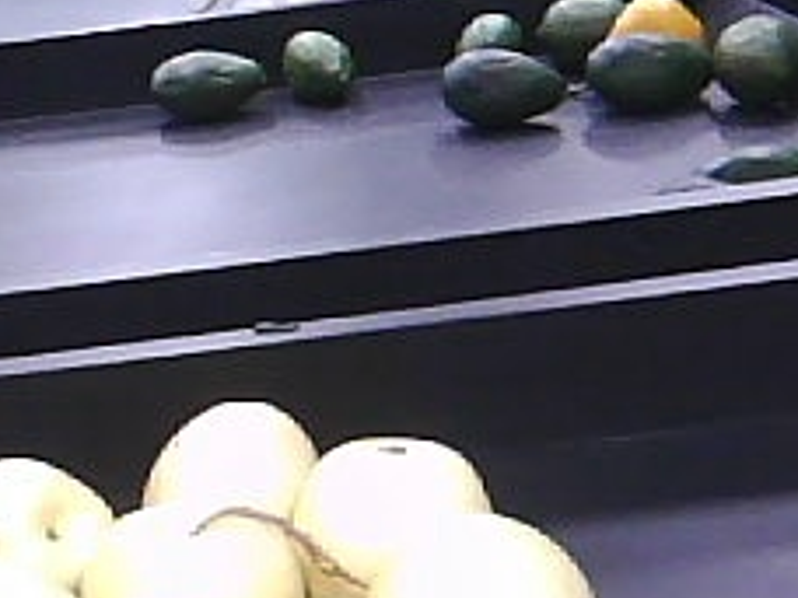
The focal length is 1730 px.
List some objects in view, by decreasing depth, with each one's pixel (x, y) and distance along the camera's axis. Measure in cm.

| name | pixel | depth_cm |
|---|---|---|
| green avocado | [194, 85] | 148.7 |
| green avocado | [491, 89] | 135.4 |
| green apple | [239, 452] | 71.2 |

